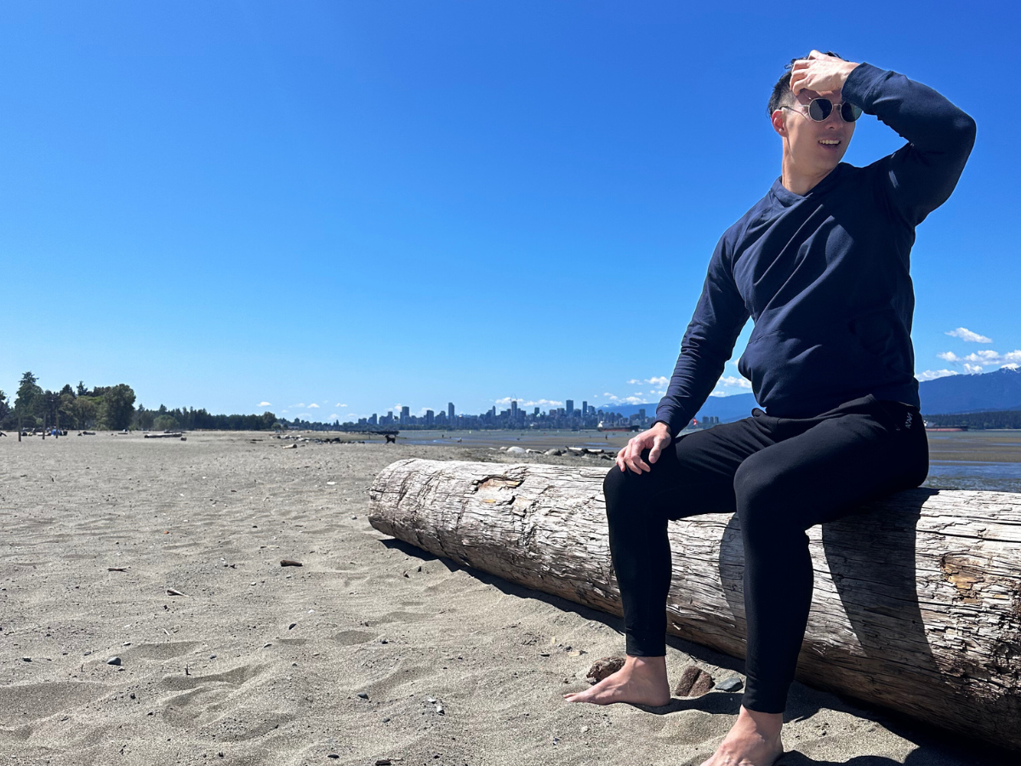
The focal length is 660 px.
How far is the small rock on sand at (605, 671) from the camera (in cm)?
298.0
